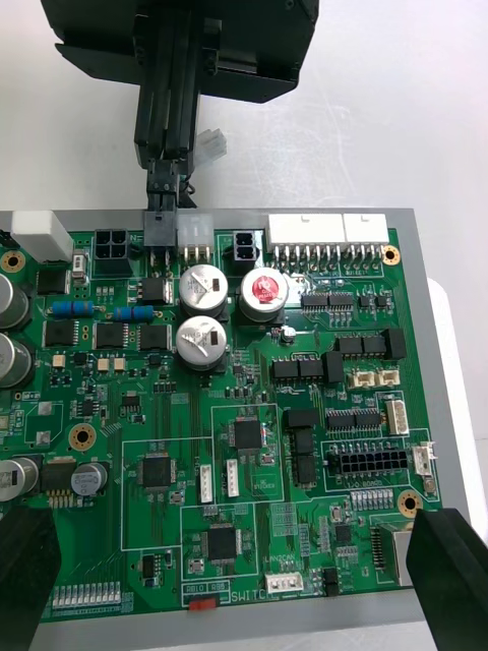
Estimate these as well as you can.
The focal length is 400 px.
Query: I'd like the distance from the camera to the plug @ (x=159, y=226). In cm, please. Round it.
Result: Around 15cm.
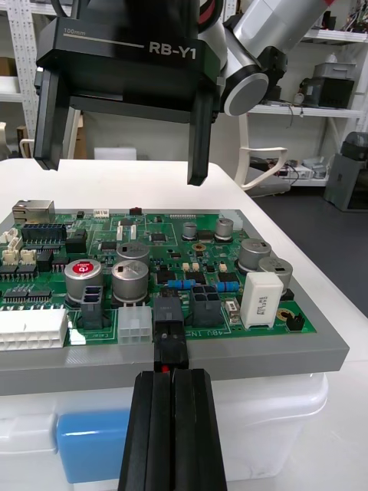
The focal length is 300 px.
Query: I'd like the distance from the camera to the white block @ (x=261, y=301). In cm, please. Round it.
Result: Around 13cm.
